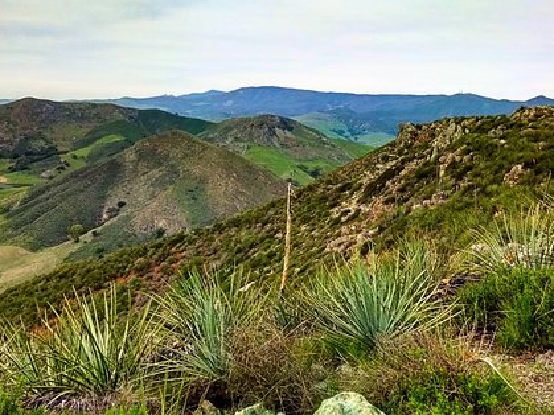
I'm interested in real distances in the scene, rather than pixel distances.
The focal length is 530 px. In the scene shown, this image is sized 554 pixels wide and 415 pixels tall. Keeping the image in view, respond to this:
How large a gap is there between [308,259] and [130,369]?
12.0m

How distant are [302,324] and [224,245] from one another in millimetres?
20647

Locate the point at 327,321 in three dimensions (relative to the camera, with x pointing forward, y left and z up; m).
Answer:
(5.58, -0.53, -1.22)

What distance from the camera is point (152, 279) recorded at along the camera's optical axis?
25547 millimetres

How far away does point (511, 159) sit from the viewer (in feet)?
53.5

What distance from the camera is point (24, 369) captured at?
4.70 metres

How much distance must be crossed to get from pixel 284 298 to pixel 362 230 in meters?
10.7

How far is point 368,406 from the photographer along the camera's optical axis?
3.23m

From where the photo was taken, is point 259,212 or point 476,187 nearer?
point 476,187

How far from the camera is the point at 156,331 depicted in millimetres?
5166

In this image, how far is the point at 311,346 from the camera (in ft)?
16.9

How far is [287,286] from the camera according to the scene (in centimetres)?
757

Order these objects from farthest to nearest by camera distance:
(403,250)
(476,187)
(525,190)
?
(476,187) > (525,190) > (403,250)

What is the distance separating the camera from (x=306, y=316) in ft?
19.3

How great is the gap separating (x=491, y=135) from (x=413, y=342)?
18208 millimetres

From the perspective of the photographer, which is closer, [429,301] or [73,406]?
[73,406]

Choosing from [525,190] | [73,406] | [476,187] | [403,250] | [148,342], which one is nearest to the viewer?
[73,406]

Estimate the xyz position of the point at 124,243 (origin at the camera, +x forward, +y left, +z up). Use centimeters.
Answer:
(7834, 2258, -542)

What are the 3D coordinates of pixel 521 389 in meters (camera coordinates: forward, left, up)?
(3.94, -1.84, -1.37)

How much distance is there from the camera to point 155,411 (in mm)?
4196

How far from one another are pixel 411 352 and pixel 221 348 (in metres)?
1.71

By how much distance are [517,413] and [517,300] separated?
62.5 inches

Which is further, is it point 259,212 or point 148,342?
point 259,212
